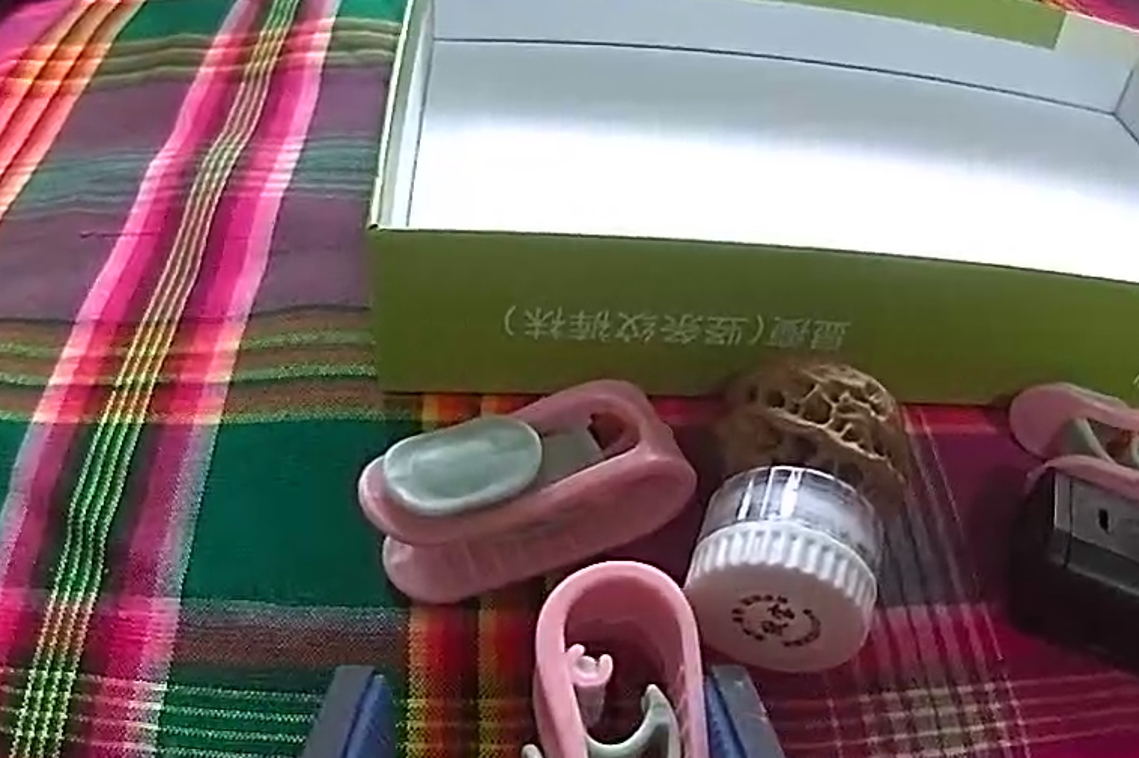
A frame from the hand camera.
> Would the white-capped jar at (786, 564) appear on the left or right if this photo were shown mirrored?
left
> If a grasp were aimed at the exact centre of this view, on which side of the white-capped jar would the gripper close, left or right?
left
